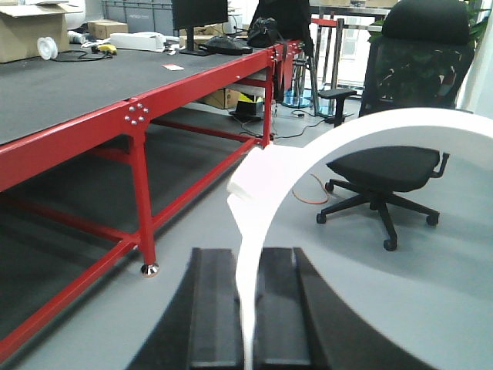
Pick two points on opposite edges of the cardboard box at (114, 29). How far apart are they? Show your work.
Physical size ~ 20.6 cm
Opposite edges: (94, 31), (127, 28)
Apparent size = sqrt((127 - 94)**2 + (31 - 28)**2) = 33 px
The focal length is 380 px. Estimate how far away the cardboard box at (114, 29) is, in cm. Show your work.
Distance = focal length * physical size / apparent size = 380 * 20.6 / 33 = 237.2 cm
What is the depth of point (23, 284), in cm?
155.9
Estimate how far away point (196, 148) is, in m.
2.867
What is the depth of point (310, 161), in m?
0.120
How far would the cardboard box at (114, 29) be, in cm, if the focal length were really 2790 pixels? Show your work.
Distance = focal length * physical size / apparent size = 2790 * 20.6 / 33 = 1741.6 cm
